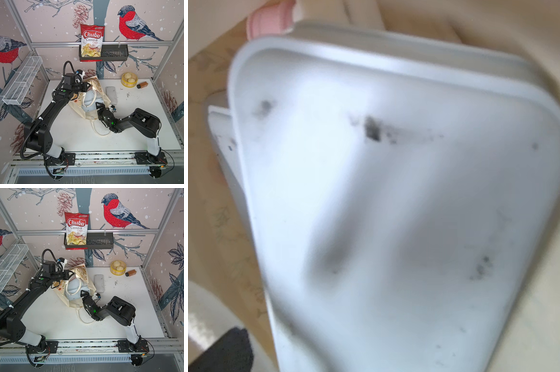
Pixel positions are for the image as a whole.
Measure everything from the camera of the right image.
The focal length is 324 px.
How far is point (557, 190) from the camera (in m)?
0.08
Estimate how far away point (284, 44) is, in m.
0.08
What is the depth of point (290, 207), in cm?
10.3
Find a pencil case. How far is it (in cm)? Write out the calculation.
Location: (400, 224)
Edges: (240, 182), (524, 281)
Apparent size = √((524 − 240)² + (281 − 182)²) = 301 px
Actual size ≈ 9.4 cm
Distance = focal length × actual size / apparent size = 324 × 9.4 / 301 = 10.1 cm
